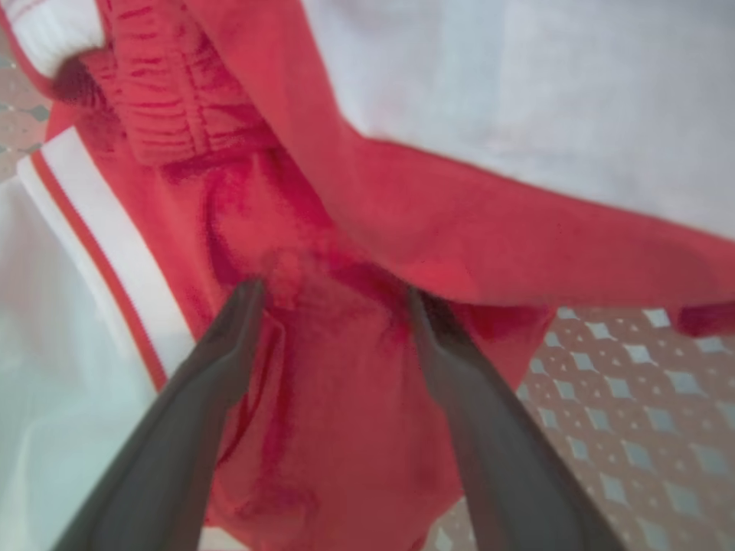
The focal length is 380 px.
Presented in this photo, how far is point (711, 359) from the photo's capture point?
0.298ft

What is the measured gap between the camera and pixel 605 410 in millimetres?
112

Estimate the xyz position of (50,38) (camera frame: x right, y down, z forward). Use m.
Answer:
(-0.081, -0.061, 0.086)

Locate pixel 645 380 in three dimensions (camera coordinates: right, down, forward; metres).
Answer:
(0.075, 0.028, 0.104)

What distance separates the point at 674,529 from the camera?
0.087m

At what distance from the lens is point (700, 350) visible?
93mm

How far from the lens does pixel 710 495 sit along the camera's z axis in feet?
0.274

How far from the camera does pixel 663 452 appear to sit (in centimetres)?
9.5

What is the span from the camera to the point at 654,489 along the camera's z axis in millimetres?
95

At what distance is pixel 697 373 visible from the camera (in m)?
0.093

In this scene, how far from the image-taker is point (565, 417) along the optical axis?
0.400ft

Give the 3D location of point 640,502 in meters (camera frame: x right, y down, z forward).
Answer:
(0.069, 0.057, 0.096)
